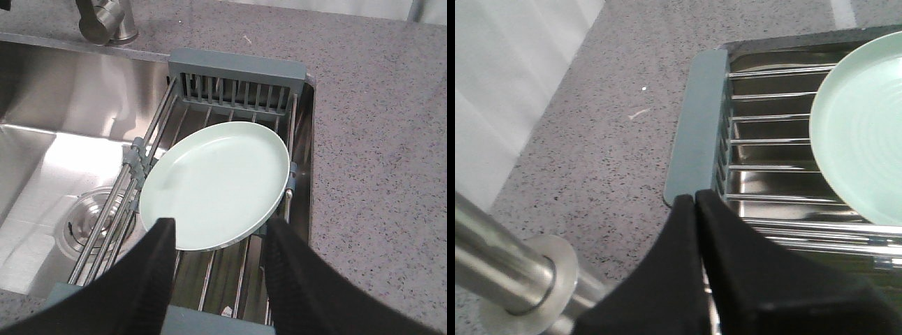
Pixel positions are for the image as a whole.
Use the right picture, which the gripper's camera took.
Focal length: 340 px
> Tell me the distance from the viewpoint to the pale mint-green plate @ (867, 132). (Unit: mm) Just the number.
281
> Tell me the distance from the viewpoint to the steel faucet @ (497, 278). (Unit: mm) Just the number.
128
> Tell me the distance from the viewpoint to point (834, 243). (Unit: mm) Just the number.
282
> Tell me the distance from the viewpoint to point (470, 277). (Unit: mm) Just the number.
129
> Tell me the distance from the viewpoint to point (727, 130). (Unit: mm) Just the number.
301
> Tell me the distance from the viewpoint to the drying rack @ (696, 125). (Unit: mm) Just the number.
280
